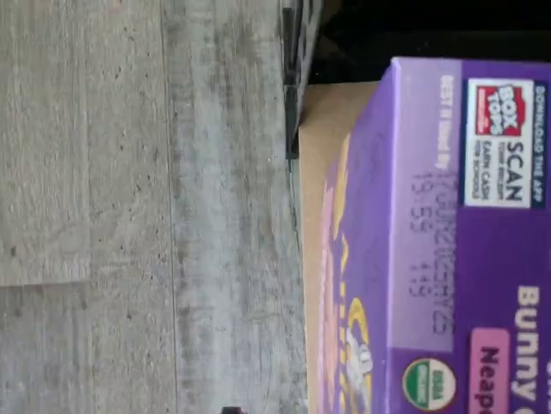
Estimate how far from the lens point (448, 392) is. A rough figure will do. Estimated at 10 centimeters.
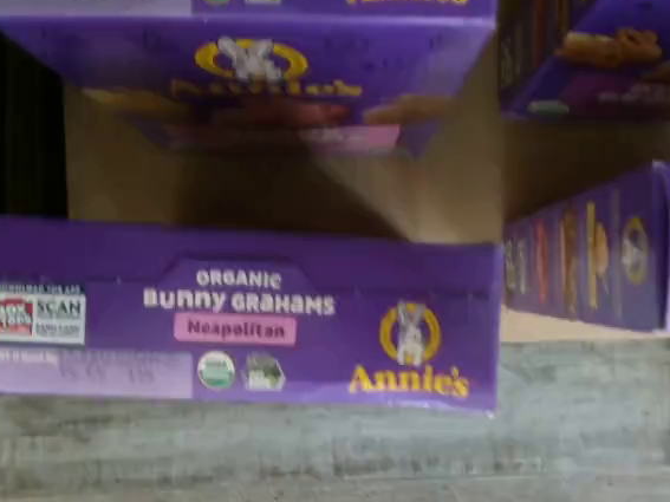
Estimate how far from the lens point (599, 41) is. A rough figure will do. Estimated at 27 centimeters.
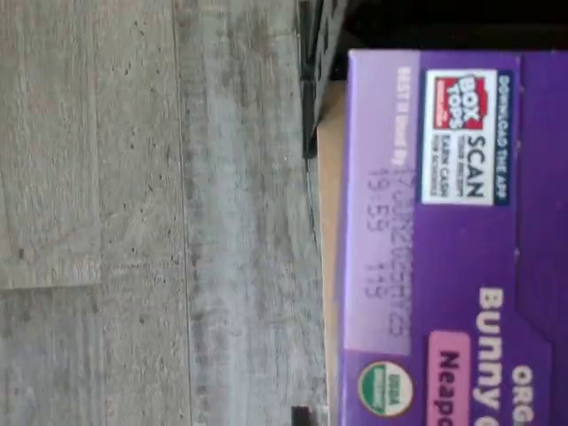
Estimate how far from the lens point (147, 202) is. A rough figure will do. Estimated at 37 centimeters.
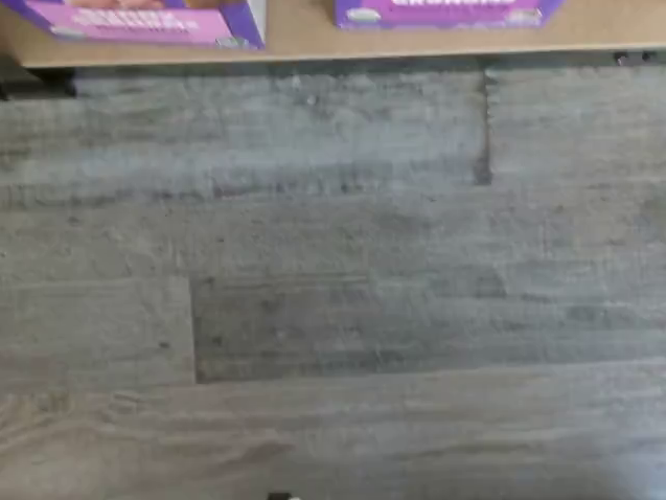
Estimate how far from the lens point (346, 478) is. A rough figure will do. Estimated at 49 centimeters.
